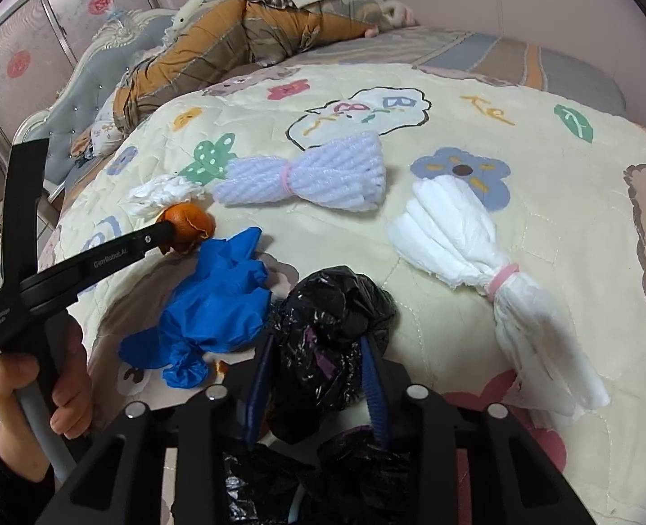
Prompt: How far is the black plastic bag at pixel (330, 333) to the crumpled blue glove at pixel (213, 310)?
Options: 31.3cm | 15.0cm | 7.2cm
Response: 7.2cm

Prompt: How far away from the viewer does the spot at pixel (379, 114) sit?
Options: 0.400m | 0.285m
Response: 0.285m

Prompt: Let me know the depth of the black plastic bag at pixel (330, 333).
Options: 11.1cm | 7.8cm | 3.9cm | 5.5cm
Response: 11.1cm

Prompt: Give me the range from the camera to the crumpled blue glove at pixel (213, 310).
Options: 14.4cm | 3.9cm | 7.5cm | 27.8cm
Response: 14.4cm

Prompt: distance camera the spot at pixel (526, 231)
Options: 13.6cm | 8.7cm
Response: 13.6cm

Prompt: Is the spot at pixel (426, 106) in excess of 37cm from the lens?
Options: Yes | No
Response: No

